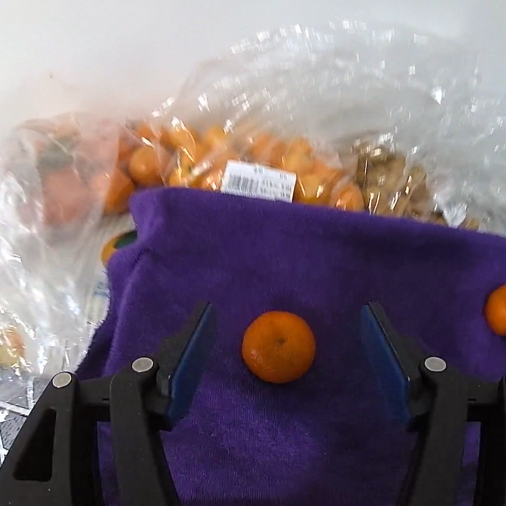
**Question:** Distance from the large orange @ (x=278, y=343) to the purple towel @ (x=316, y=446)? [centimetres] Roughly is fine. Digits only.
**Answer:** 7

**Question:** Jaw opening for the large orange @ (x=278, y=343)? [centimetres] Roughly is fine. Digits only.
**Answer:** 4

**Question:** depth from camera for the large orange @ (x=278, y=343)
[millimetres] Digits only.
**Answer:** 144

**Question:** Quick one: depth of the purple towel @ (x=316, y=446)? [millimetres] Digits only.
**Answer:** 132

